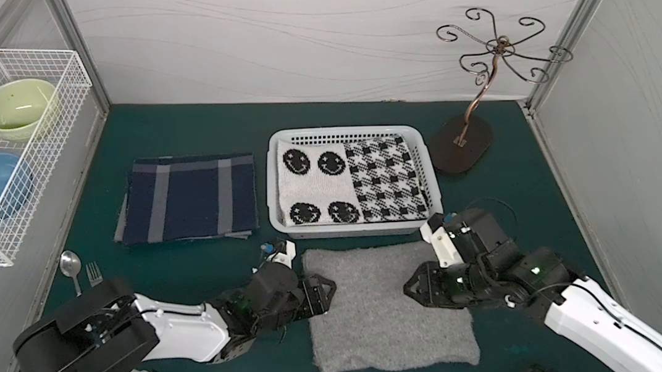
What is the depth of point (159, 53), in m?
1.136
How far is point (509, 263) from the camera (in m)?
0.602
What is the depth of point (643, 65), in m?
0.883
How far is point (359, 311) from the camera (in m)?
0.836
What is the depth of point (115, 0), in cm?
100.8
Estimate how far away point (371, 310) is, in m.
0.840
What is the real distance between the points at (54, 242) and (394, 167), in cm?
78.3
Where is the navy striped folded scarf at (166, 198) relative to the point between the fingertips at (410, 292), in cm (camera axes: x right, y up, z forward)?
-49.3, 13.5, 23.3
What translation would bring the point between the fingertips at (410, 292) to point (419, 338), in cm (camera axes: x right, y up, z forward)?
2.3, -9.3, 3.0
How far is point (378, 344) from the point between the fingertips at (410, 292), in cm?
11.4
